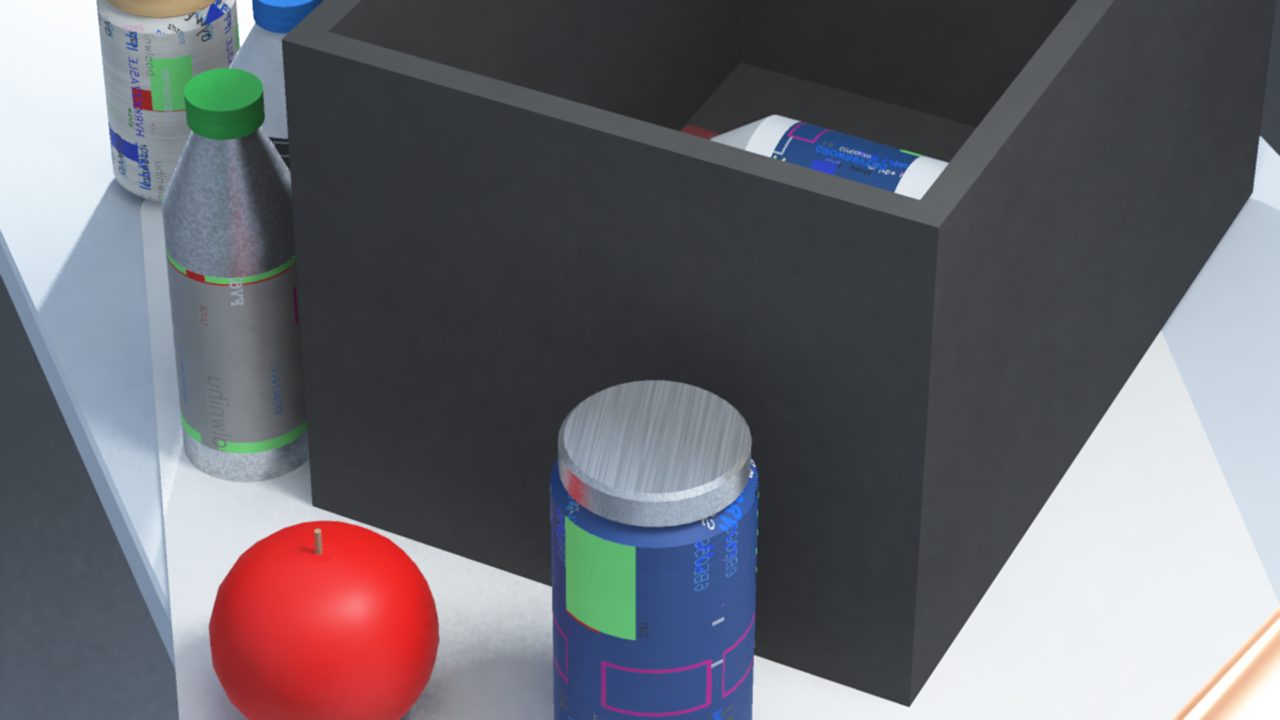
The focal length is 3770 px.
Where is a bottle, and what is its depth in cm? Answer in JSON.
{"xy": [234, 287], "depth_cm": 145.8}
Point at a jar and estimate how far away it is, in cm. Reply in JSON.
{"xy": [653, 557], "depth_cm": 129.4}
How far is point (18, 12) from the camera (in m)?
1.804
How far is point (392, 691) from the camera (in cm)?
136.0
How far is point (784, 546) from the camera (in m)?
1.396
